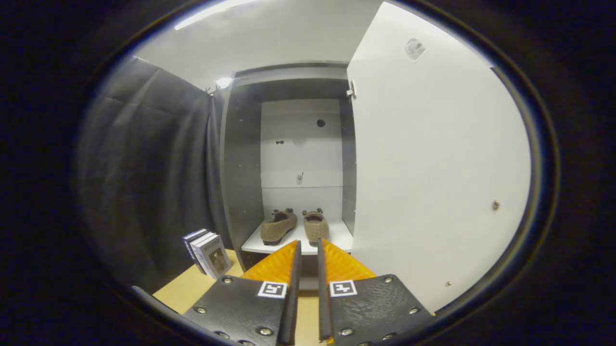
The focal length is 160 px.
* **the surface at x=268, y=179 range from camera:** 0.657 meters
* **the surface at x=336, y=126 camera distance:** 0.645 meters
* **the surface at x=205, y=160 observed depth:** 0.797 meters
* **depth of the surface at x=267, y=221:** 0.632 meters
* **the surface at x=294, y=104 z-depth:** 0.636 meters
